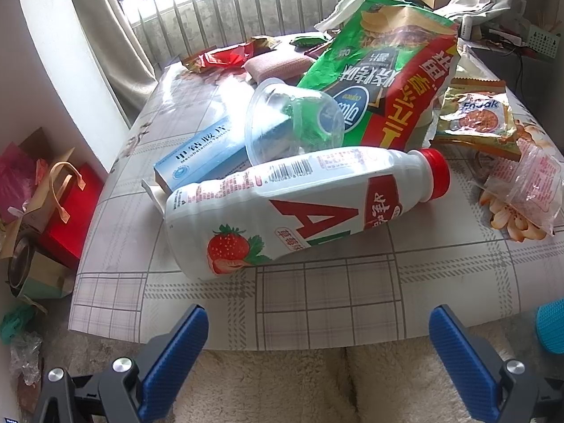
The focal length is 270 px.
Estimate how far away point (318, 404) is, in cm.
18.5
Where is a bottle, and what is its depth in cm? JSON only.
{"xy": [259, 214], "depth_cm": 15.5}
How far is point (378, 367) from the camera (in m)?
0.192
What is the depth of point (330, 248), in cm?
19.6
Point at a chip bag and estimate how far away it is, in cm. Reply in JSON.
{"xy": [393, 56], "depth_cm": 21.4}
